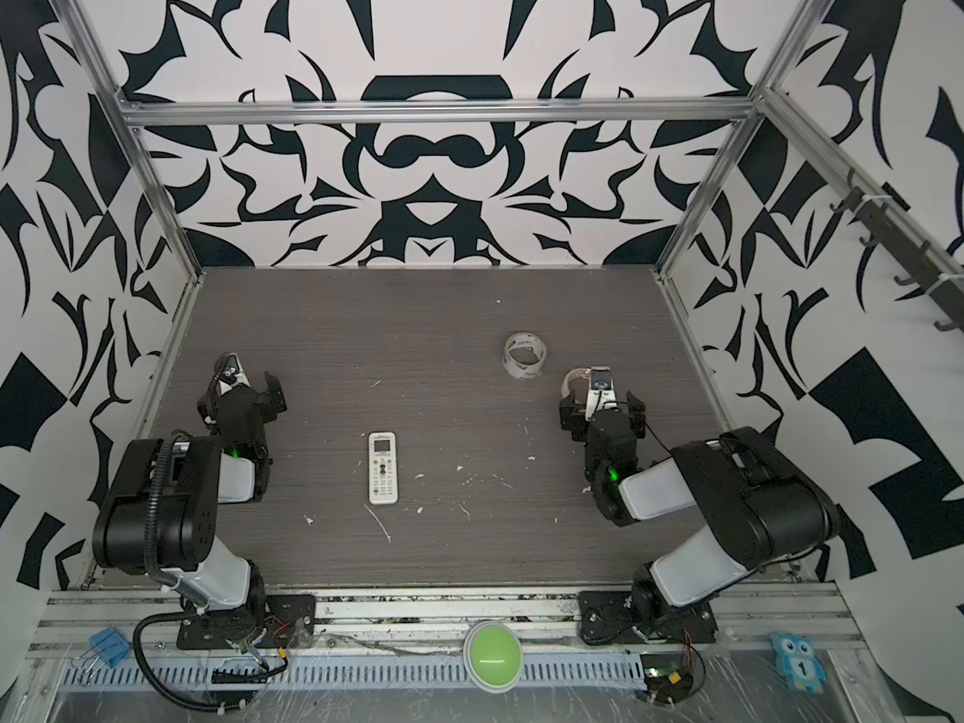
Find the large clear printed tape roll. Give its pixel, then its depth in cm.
(517, 370), 100.8 cm
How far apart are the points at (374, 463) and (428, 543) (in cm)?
16.2
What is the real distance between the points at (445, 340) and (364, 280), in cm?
28.0
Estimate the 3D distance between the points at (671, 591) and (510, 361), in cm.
47.7
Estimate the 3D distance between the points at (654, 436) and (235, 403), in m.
0.675
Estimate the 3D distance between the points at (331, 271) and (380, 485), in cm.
57.4
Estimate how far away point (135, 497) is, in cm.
47.7
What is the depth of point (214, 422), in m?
0.715
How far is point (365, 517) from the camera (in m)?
0.861
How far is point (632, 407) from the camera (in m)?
0.856
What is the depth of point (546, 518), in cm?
85.7
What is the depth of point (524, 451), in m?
0.940
